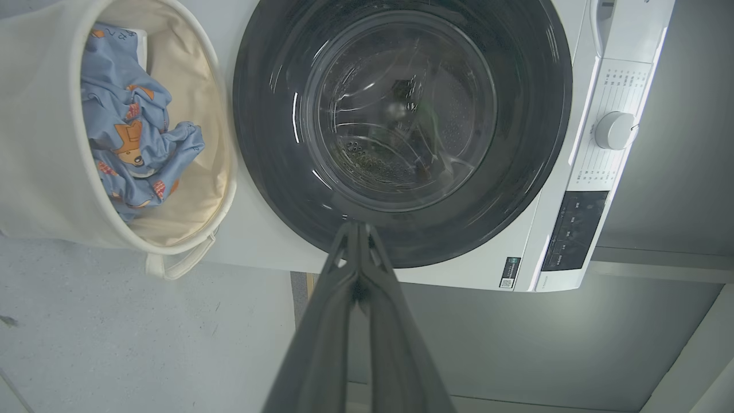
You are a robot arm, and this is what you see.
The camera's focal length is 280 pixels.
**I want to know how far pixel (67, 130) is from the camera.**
220 mm

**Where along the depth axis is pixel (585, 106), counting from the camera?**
406 mm

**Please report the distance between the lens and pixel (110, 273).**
499 mm

